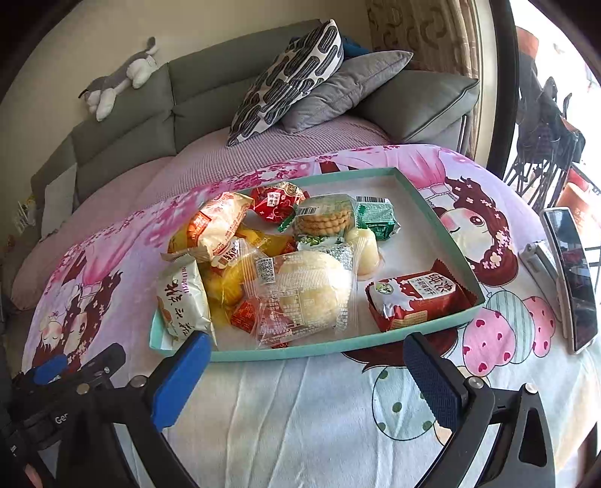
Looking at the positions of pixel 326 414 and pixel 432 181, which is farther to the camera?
pixel 432 181

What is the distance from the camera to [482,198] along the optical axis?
0.259 metres

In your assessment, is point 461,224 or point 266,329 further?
point 461,224

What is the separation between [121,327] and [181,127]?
97.0 cm

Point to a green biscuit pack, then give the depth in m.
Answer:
(327, 218), 0.196 m

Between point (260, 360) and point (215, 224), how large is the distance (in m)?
0.123

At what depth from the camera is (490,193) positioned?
0.869ft

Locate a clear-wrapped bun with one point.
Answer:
[304, 293]

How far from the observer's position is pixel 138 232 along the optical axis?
361 millimetres

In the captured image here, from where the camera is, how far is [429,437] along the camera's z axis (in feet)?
0.359

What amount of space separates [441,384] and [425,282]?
11.1cm

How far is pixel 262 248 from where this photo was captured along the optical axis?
8.57 inches

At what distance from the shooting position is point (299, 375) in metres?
0.164

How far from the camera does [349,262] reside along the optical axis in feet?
0.563

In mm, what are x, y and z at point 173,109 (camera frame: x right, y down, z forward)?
(-625, -741, 781)

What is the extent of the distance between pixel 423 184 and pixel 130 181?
0.992m

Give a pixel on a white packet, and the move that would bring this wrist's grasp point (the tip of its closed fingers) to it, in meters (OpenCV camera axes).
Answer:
(184,300), offset (-0.102, -0.007, 0.045)

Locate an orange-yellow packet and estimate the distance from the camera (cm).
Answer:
[218,225], 19.4 cm

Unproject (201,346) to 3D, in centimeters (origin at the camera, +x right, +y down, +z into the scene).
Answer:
(-4.8, 3.8, 9.6)

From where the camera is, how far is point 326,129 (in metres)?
0.497

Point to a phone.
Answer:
[571,274]

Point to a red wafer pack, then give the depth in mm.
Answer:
(417, 293), 154 mm

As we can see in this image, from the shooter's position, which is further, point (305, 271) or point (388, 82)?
point (388, 82)
